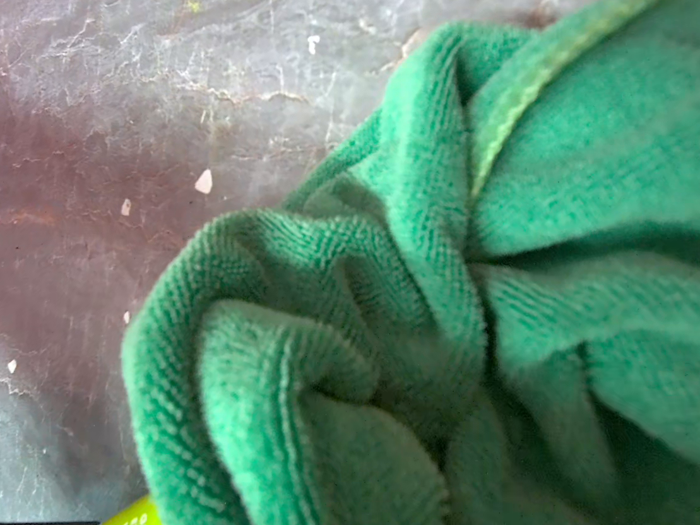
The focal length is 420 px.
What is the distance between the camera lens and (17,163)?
0.778 feet

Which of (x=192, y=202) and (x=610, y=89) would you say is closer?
(x=610, y=89)

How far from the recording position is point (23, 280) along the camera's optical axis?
8.62 inches

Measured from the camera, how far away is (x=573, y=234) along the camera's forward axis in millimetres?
78

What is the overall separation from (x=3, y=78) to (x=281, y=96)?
0.247 meters

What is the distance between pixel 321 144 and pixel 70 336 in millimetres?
152

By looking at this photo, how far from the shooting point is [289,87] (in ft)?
0.459

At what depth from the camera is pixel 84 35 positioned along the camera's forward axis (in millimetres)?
212

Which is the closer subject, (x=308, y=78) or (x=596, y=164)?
(x=596, y=164)

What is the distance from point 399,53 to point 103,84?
15.9 cm

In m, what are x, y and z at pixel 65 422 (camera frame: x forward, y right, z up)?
(0.186, -0.131, -0.068)

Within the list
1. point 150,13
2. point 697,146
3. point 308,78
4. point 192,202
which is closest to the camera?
point 697,146

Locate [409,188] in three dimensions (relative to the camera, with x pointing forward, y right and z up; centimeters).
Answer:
(8.3, 1.1, 1.3)

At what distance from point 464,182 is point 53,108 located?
0.241m

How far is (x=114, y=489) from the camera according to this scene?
0.164 meters

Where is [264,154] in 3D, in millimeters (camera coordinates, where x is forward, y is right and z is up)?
(143, -30, 35)

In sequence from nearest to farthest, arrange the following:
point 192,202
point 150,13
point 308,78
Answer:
point 308,78, point 192,202, point 150,13

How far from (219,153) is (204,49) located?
0.044 m

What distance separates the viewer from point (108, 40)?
20.0cm

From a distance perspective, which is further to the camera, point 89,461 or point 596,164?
point 89,461

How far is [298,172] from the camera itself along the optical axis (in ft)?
0.442

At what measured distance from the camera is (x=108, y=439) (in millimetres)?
169
